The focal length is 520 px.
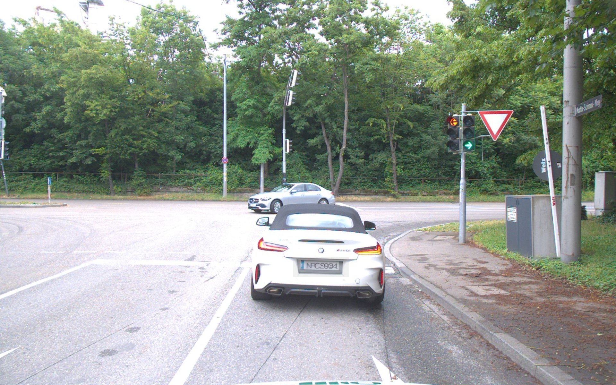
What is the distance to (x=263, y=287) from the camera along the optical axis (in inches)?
257

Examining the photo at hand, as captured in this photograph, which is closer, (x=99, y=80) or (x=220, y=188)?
(x=99, y=80)

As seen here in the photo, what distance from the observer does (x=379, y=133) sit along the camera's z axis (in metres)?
38.7

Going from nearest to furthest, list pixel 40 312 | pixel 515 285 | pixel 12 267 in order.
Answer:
pixel 40 312 < pixel 515 285 < pixel 12 267

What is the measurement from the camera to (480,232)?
591 inches

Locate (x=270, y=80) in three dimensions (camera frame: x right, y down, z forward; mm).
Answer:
(-3210, -7839, 39241)

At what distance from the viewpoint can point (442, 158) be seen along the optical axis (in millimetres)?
40371

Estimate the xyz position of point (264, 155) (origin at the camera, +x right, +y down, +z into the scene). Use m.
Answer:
(-3.52, -2.31, 37.44)

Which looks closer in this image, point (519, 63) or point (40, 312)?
point (40, 312)

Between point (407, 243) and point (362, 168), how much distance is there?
84.7ft

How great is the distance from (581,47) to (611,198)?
11906mm

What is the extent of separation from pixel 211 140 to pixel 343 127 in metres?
10.4

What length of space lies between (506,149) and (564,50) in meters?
33.3

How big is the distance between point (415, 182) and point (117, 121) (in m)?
22.5

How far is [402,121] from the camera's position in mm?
39068

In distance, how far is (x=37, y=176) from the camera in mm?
42811

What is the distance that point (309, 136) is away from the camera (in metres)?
45.0

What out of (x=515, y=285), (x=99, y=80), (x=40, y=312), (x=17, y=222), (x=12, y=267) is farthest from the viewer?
(x=99, y=80)

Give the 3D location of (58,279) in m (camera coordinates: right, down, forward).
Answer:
(-4.06, 1.36, 8.26)

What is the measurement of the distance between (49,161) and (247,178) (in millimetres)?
14821

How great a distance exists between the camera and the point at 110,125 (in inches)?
1478

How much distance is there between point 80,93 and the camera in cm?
3446

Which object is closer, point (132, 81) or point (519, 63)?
point (519, 63)
